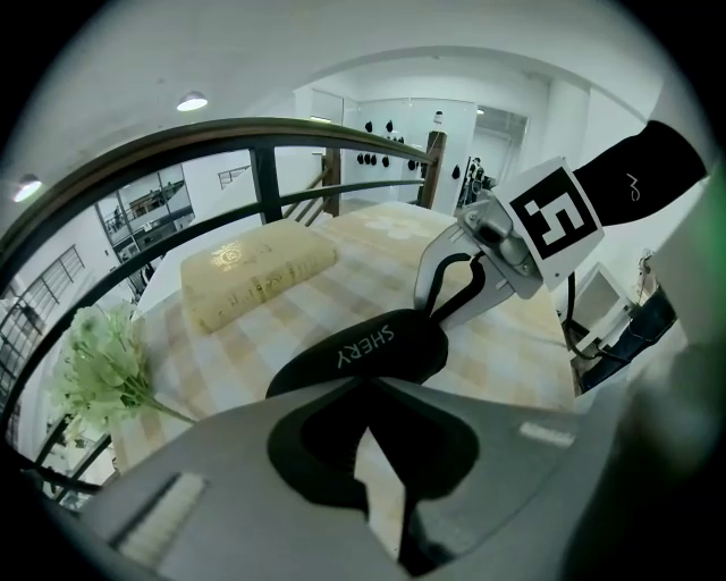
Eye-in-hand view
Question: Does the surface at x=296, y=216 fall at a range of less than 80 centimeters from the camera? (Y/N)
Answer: N

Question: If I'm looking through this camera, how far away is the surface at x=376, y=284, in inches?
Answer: 9.9 inches

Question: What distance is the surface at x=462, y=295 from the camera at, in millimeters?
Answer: 159 millimeters

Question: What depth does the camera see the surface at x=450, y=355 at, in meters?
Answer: 0.167 meters

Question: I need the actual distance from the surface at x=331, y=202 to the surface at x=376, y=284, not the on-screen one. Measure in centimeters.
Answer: 242.6 centimeters

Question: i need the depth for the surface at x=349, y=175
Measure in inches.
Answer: 137.1 inches

